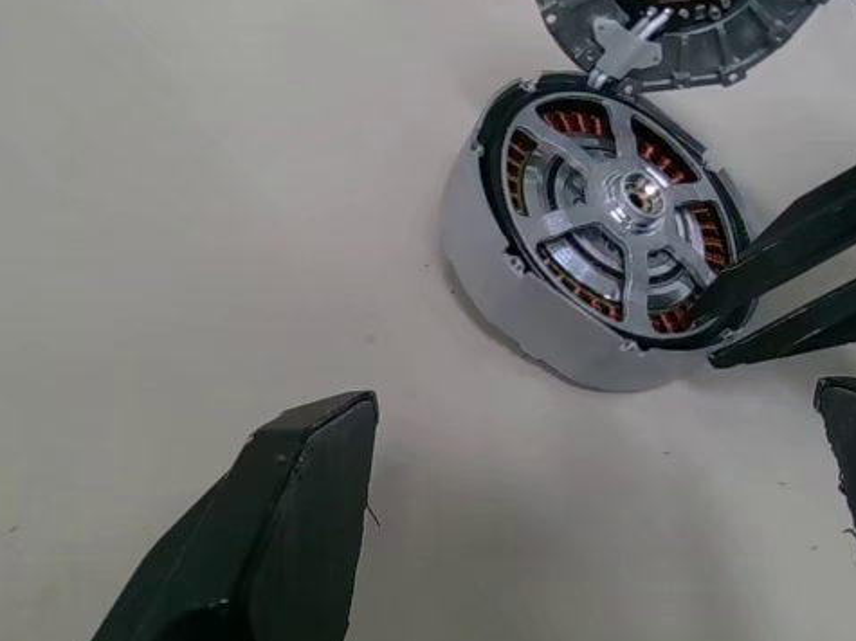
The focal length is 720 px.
Question: Is the breadth of the round motor housing located at (591, 222) smaller than 0.04 m? Answer yes or no.
Answer: no

Question: If I'm looking through this camera, how far away is the round motor housing located at (591, 222)? Tell me briefly.
Answer: Roughly 0.180 m from the viewpoint.

